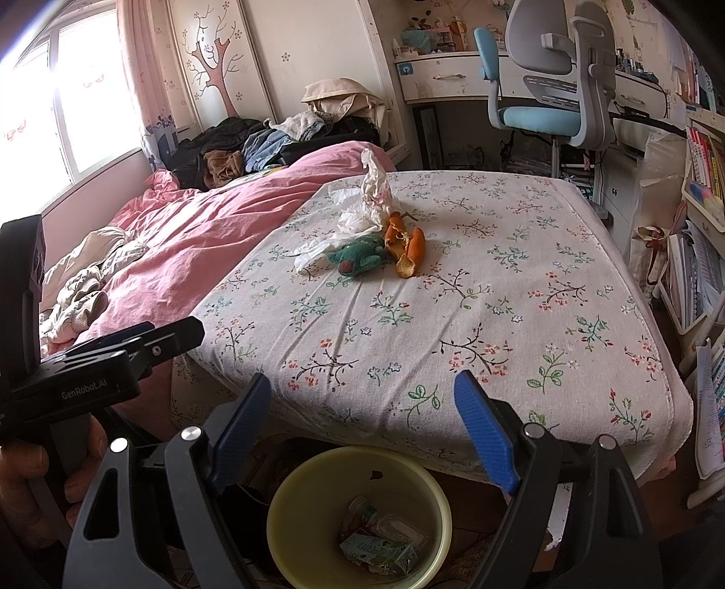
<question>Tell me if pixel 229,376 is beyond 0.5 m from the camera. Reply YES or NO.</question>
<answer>NO</answer>
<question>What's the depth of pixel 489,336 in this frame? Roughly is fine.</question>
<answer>0.19 m</answer>
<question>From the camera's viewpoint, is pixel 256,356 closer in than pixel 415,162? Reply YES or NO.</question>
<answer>YES</answer>
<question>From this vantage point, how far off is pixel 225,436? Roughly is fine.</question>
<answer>0.07 m</answer>
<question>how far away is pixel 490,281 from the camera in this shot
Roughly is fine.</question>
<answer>0.24 m</answer>
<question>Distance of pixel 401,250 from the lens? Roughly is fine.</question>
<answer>0.30 m</answer>
